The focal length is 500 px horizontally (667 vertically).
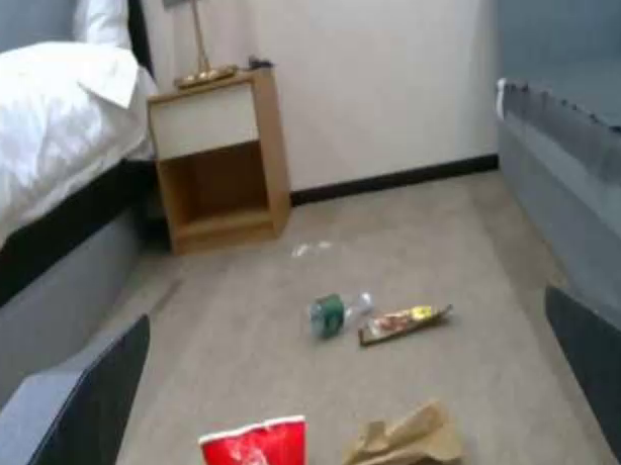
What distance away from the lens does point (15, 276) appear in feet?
3.77

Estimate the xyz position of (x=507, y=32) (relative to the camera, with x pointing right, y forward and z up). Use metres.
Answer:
(0.654, 1.675, 0.498)

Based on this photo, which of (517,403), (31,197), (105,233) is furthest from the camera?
(105,233)

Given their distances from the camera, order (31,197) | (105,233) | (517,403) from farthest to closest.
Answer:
1. (105,233)
2. (31,197)
3. (517,403)

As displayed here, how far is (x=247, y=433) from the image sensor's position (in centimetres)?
76.3

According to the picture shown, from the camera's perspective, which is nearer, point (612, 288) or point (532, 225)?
point (612, 288)

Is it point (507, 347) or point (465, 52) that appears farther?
point (465, 52)

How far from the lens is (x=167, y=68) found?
2022 millimetres

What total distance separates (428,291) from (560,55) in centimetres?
86.5

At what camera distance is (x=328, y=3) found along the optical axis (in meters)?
1.89

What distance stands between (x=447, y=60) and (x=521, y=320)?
1.05m

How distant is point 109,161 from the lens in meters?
1.50

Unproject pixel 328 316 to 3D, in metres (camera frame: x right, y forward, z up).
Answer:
(0.039, 1.110, -0.142)

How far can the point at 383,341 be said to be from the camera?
1.07 meters

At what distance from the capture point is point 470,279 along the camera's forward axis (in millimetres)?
1227

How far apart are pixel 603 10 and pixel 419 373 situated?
1209 mm

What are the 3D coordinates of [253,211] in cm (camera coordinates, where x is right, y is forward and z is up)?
(-21.1, 184.5, 5.6)

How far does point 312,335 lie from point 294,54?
1049 mm

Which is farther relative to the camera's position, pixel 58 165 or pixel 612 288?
pixel 58 165

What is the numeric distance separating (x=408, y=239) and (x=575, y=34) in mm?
749

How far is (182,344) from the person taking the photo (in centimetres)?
125.6

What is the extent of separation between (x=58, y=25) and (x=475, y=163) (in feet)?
5.04

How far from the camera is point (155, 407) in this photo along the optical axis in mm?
1034
